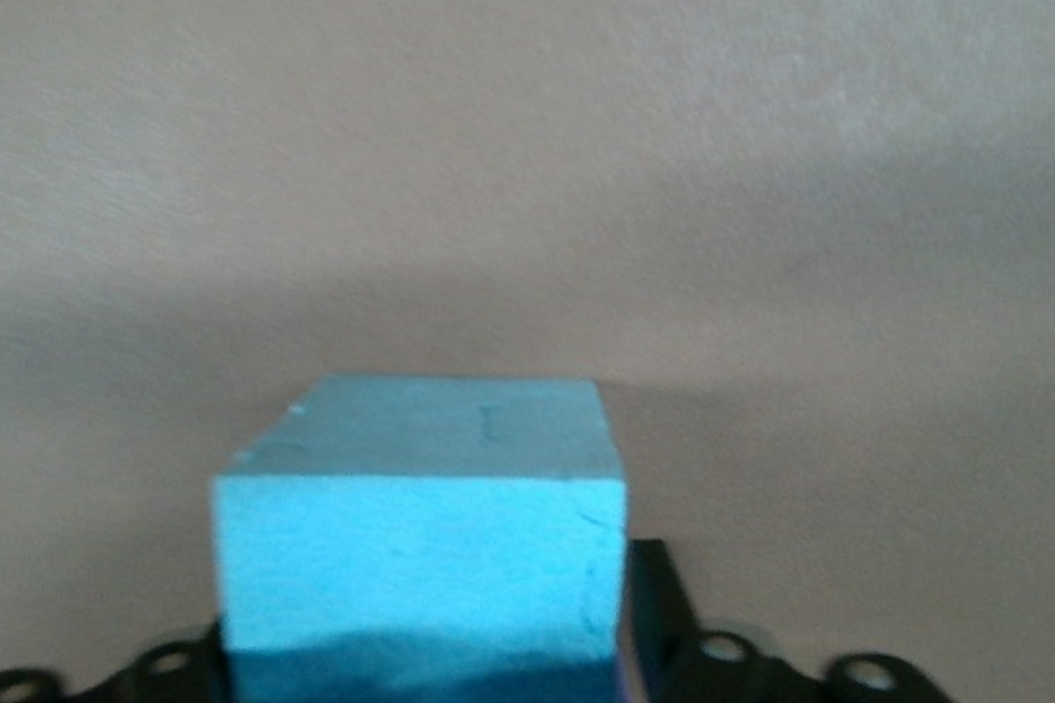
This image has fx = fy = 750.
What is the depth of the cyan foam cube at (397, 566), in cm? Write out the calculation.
Actual size ≈ 5.9 cm
Opposite edges: (218, 566), (620, 566)
Apparent size = 620 - 218 = 402 px
Distance from the camera = focal length · actual size / apparent size = 750 · 5.9 / 402 = 11.0 cm
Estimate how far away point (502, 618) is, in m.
0.112
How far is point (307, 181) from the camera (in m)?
0.160
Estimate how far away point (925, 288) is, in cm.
16.2
